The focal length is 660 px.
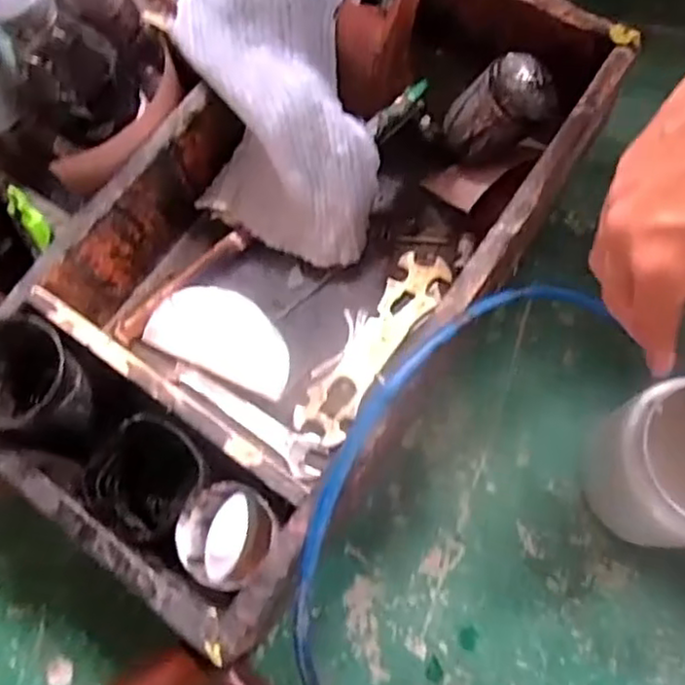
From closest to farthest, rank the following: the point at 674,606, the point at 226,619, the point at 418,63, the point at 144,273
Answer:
1. the point at 226,619
2. the point at 674,606
3. the point at 144,273
4. the point at 418,63

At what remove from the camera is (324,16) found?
45.8 cm

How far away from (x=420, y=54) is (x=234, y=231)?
245mm

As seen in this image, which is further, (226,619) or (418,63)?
(418,63)

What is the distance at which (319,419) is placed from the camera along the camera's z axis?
1.559 ft

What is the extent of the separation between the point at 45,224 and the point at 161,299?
0.099m

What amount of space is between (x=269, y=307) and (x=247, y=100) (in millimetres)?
153

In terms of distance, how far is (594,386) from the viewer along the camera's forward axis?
18.95 inches

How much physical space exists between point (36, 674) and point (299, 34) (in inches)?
18.52

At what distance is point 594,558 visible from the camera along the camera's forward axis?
457 millimetres

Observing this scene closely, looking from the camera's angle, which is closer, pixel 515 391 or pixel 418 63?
pixel 515 391

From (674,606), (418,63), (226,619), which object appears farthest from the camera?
(418,63)

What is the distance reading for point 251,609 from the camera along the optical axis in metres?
0.358

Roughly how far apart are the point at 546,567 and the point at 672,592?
83 millimetres

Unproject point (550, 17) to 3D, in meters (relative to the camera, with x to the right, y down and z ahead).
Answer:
(0.148, -0.232, 0.449)

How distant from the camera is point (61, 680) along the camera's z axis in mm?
464

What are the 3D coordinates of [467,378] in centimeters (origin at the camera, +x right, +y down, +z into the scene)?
(9.4, 2.6, 49.4)

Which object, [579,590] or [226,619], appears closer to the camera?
[226,619]

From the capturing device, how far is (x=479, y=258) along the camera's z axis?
0.400 m

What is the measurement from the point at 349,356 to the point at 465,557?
0.526 ft

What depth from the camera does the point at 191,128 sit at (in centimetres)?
45.7

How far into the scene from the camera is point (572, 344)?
486mm

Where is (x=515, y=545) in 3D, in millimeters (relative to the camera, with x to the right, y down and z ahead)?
(119, 139, 463)
